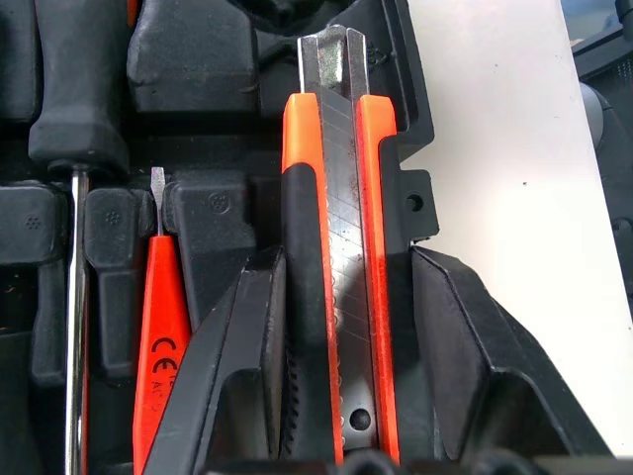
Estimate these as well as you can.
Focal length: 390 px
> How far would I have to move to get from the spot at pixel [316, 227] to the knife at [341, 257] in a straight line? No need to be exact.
about 1 cm
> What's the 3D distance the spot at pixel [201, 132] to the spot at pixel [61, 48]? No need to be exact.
about 4 cm
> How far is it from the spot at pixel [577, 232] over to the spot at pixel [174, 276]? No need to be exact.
about 15 cm
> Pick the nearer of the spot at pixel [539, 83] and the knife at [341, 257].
the knife at [341, 257]
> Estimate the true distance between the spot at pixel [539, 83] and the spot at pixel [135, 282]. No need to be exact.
about 17 cm
